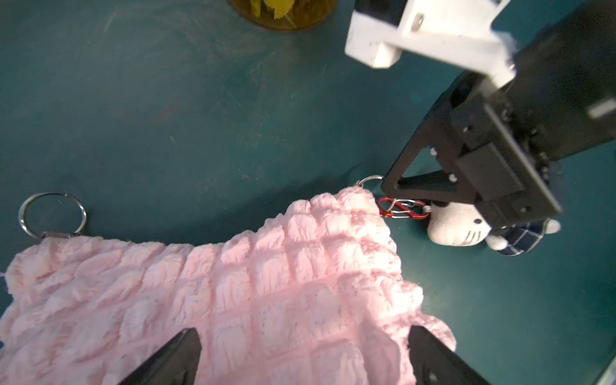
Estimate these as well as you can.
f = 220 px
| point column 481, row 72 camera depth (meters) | 0.10 |
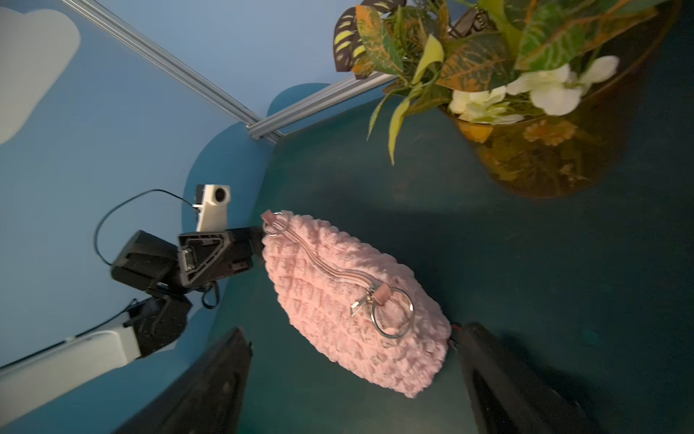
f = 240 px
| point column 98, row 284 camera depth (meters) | 0.59 |
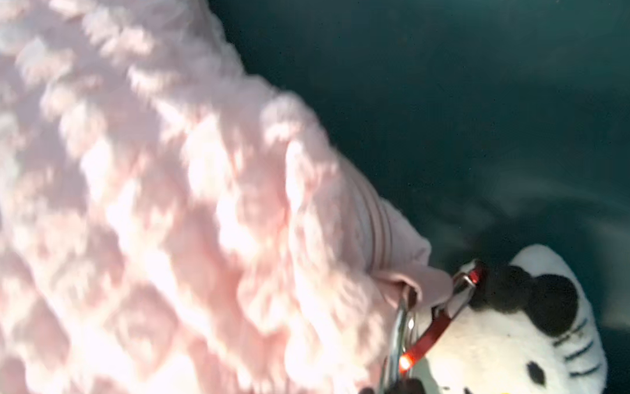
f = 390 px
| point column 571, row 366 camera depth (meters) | 0.11 |
